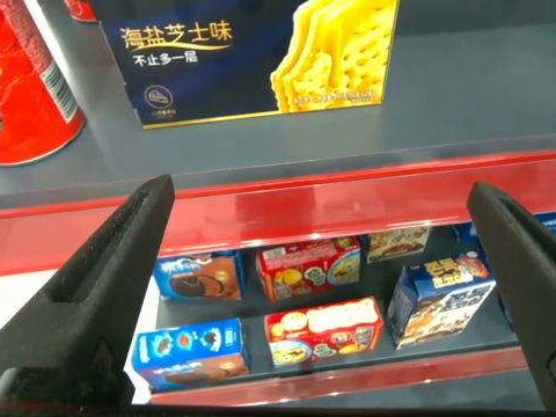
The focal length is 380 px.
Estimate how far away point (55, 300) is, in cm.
7.7
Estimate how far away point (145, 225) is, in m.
0.100
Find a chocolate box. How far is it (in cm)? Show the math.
Location: (320, 331)
Endpoints: (268, 341), (381, 321)
Size in pixels = sqrt((381 - 268)^2 + (341 - 321)^2) = 115 px
Actual size: about 14.1 cm
Distance = focal length * actual size / size in pixels = 380 * 14.1 / 115 = 46.6 cm
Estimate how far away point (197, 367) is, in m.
0.458
